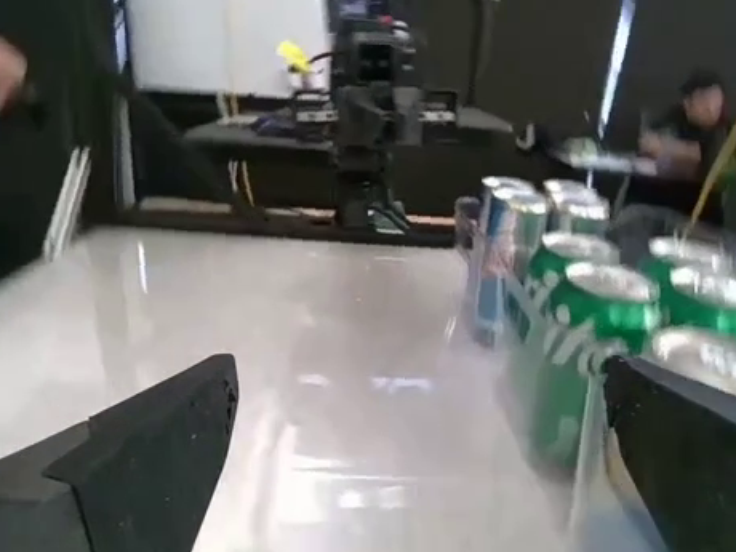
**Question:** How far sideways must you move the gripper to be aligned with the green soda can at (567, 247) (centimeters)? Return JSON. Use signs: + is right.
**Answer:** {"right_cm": 13.2}

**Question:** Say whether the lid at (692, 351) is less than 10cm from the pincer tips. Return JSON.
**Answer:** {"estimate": false}

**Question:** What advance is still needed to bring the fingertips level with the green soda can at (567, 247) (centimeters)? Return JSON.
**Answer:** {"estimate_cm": 27.3}

